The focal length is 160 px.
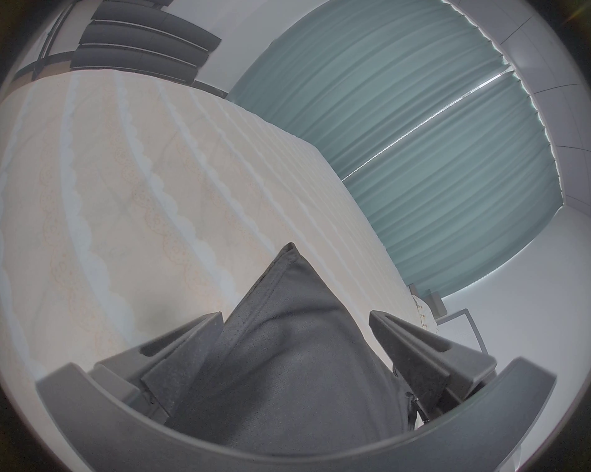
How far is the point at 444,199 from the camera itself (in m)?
1.085

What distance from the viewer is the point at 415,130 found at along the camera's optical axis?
99.3 cm

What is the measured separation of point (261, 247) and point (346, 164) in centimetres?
140.6

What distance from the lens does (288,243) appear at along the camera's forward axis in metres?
0.223

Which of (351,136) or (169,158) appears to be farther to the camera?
(351,136)

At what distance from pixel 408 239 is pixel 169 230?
1.691 m

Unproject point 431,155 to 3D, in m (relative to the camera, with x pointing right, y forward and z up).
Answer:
(1.131, 1.008, 0.671)

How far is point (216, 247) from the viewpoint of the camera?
14.3 cm

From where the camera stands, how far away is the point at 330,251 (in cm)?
32.5

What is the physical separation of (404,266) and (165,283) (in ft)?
6.030

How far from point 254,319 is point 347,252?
0.320m

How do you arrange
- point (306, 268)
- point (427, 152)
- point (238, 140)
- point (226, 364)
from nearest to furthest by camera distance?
point (226, 364) < point (306, 268) < point (238, 140) < point (427, 152)

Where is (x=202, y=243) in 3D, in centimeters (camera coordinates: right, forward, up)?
(-8.3, 13.4, -0.6)

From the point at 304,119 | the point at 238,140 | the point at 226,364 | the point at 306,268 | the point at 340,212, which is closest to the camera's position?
the point at 226,364

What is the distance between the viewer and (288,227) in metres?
0.253

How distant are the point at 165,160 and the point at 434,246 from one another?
1865 millimetres

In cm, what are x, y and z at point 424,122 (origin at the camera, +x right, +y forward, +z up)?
(106.4, 93.7, 93.9)

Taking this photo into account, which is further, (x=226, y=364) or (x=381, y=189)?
(x=381, y=189)

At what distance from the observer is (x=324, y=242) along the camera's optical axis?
0.326 meters

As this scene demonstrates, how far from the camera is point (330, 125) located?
4.148 ft

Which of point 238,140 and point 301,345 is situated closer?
point 301,345

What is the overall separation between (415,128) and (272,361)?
1.671 metres

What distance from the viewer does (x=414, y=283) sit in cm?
149.2
